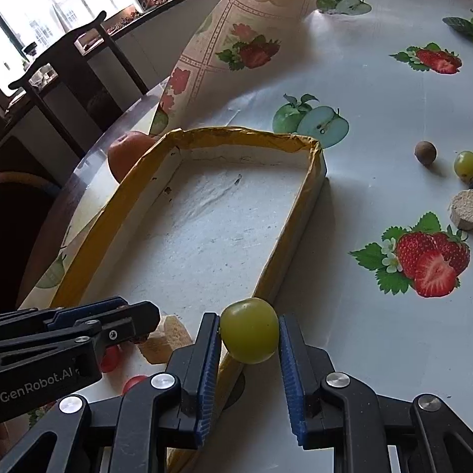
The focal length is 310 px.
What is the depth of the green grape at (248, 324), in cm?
12.1
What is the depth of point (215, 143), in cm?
31.8
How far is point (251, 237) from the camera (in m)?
0.267
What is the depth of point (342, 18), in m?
0.352
